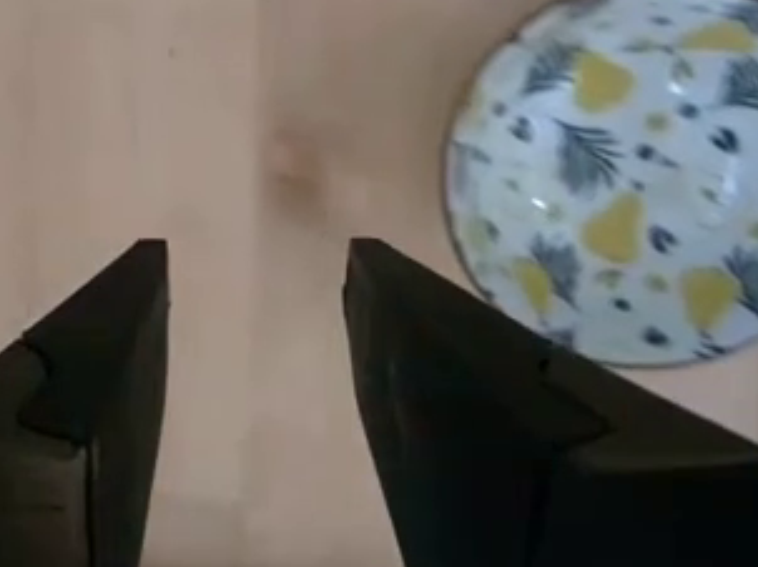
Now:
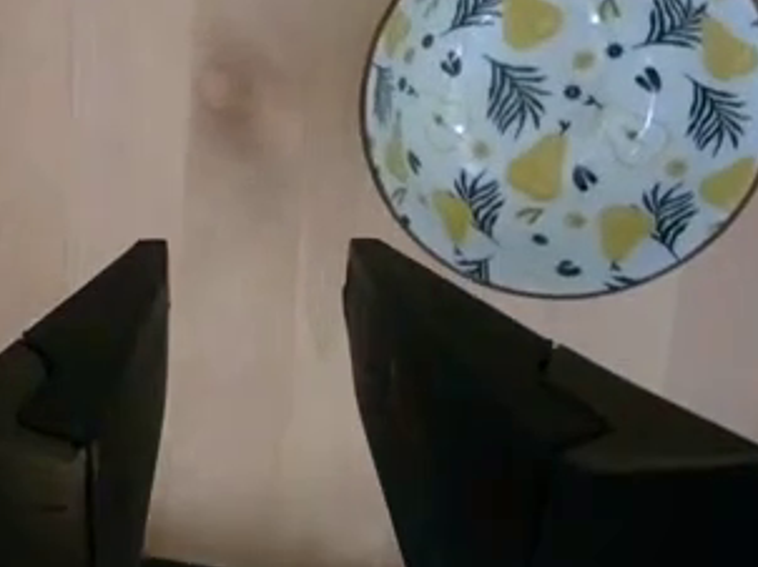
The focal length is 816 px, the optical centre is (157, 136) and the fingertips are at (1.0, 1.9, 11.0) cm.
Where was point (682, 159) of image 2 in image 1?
out of view
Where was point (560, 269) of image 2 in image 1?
[646, 337]
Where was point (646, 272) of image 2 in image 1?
[736, 339]
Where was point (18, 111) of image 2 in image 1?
[81, 184]
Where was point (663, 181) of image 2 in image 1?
[746, 244]
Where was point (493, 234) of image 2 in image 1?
[574, 300]
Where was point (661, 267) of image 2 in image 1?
[752, 334]
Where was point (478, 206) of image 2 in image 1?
[557, 272]
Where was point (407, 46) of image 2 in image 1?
[480, 116]
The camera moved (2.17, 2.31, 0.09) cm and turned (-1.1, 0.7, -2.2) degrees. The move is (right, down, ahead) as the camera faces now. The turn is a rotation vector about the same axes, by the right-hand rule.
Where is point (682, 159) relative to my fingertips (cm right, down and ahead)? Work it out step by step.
In image 1: out of view, so can't triangulate
Depth ≈ 26.4 cm
Right of the camera ≈ 17.2 cm
Down from the camera ≈ 0.7 cm
From the fingertips = (right, down, depth) - fingertips = (17.2, 0.7, 26.4) - (1.0, 1.9, 11.0) = (16.2, -1.2, 15.4) cm
Would the fingertips close on that exact spot? no
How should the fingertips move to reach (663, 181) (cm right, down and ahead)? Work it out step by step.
In image 1: (746, 244)
Lens distortion: small
With the camera's turn undone = (746, 244) rotated by (1.1, -0.7, 2.2) degrees = (725, 249)
Disparity in y = 249 - 181 = 68 px
Pixels from centre = 249 - 136 = 113 px
Depth = (focal length * move down - pixels from centre * move ahead) / disparity = (816 * 2.31 - 113 * 0.09) / 68 = (1884.96 - 10.17) / 68 = 1874.79 / 68 = 27.6 cm
Right of the camera ≈ 17.4 cm
Down from the camera ≈ 1.6 cm
From the fingertips = (right, down, depth) - fingertips = (17.4, 1.6, 27.6) - (1.0, 1.9, 11.0) = (16.4, -0.3, 16.6) cm
Would the fingertips close on that exact spot? no
